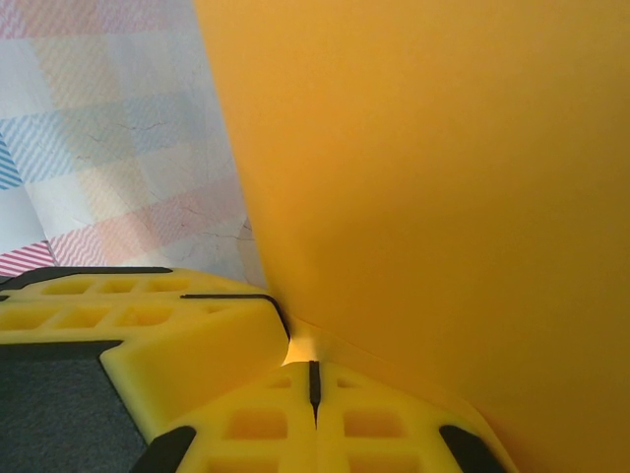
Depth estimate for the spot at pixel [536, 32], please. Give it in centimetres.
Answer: 3.8cm
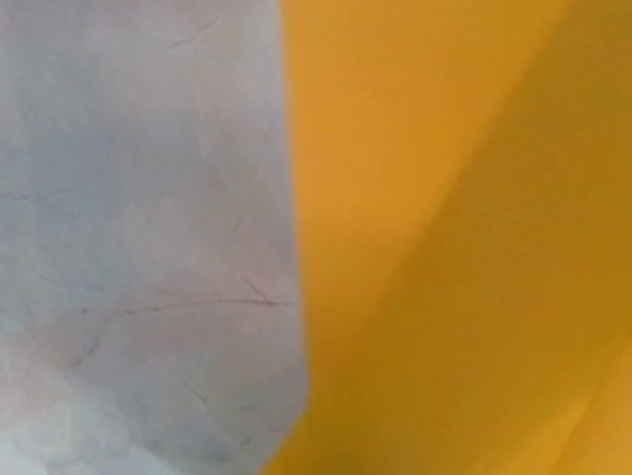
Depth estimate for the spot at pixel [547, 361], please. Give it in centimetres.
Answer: 10.2cm
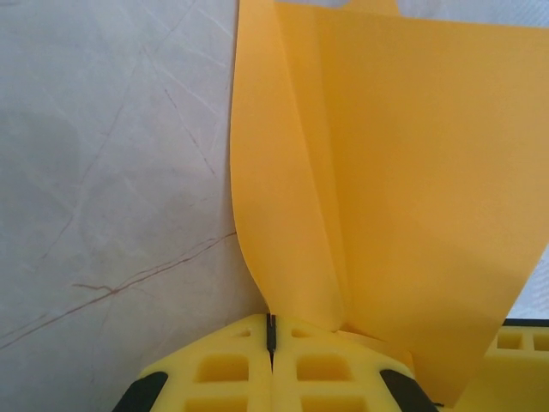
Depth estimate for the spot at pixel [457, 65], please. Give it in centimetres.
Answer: 7.5cm
